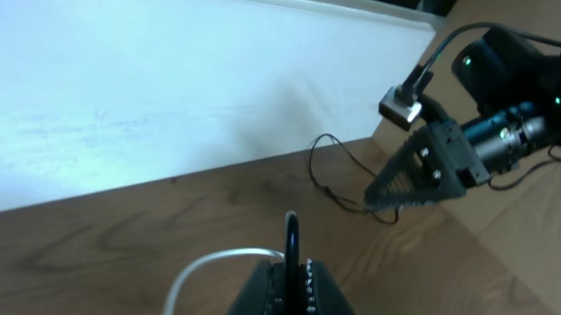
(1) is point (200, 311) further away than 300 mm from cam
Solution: Yep.
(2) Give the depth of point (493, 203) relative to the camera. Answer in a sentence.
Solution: The photo places point (493, 203) at a depth of 797 mm.
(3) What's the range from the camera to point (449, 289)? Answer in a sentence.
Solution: The camera sees point (449, 289) at a depth of 675 mm.
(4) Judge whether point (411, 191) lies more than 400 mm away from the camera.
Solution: Nope.
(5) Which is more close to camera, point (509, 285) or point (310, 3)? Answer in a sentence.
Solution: For point (509, 285) versus point (310, 3), closer to the camera is point (310, 3).
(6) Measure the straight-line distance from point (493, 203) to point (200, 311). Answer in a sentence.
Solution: Measured point to point, point (493, 203) and point (200, 311) are 727 mm apart.
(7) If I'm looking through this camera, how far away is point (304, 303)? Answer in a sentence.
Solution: From where the picture was taken, point (304, 303) is about 79 mm away.
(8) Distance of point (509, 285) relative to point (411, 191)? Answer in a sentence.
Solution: distance from point (411, 191) to point (509, 285) is roughly 679 mm
